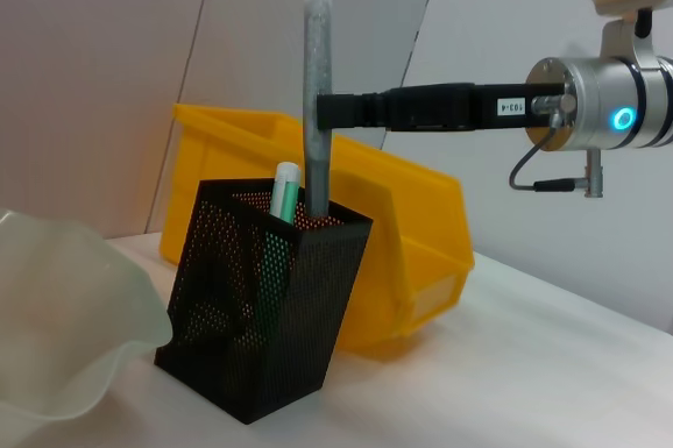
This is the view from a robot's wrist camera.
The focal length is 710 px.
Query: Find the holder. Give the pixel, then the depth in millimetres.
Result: (261, 315), 361 millimeters
